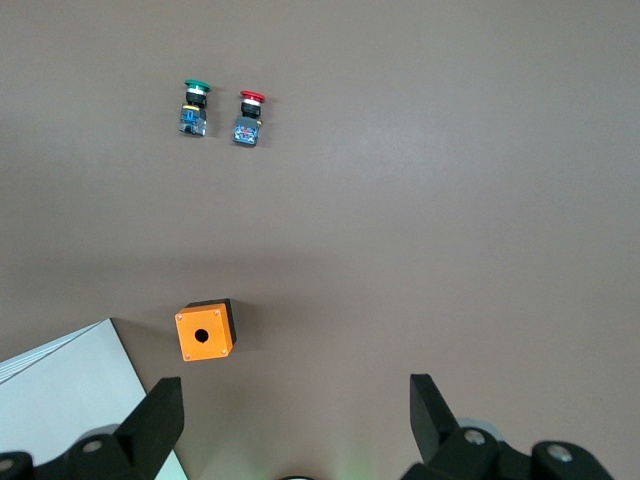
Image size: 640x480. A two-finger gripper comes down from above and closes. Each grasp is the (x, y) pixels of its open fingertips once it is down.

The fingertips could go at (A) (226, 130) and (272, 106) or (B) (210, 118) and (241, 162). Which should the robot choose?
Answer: A

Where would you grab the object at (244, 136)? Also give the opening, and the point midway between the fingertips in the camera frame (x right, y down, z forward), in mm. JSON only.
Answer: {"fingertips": [[234, 116], [268, 123]], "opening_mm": 55, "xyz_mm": [-112, -192, 610]}

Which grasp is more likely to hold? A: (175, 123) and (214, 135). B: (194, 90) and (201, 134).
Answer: A

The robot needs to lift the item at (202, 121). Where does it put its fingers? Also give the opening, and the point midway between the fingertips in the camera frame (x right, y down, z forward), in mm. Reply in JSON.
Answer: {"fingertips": [[177, 108], [218, 116]], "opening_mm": 67, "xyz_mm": [-196, -203, 607]}

